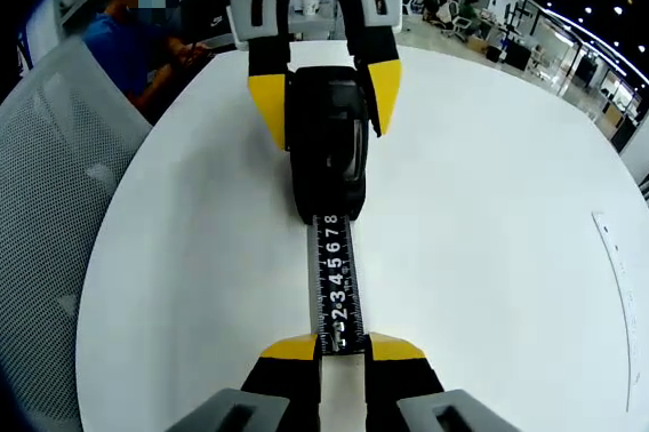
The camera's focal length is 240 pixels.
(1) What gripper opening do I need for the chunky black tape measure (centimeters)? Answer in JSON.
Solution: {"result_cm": 2.2}
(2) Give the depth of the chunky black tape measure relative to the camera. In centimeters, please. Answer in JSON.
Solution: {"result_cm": 11.5}
